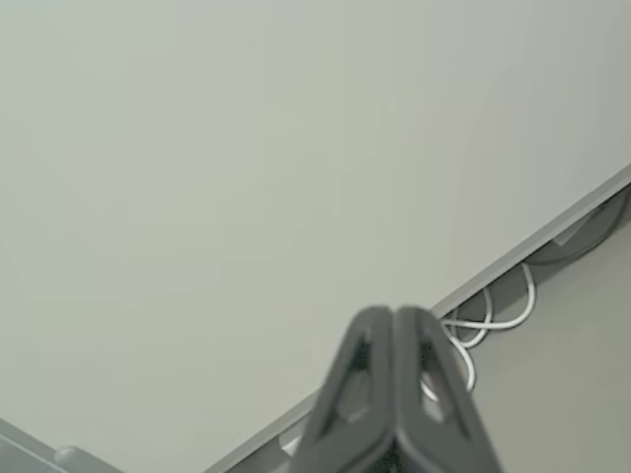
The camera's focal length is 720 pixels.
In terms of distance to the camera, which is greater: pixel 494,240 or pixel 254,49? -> pixel 494,240
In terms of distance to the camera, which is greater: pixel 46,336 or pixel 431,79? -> pixel 46,336
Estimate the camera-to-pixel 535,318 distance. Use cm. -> about 83.4 centimeters
